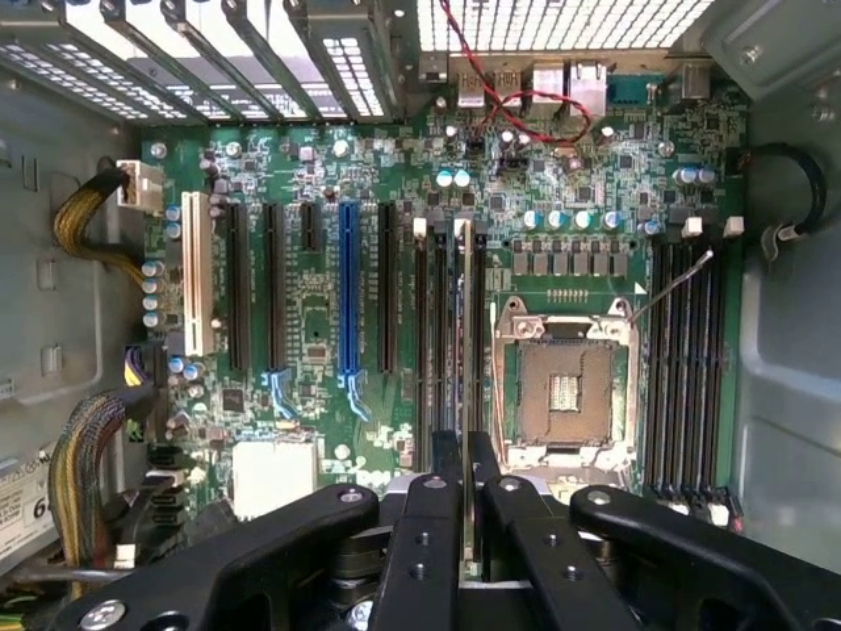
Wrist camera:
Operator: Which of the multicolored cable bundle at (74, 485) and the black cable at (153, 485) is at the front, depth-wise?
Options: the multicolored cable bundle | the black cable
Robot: the multicolored cable bundle
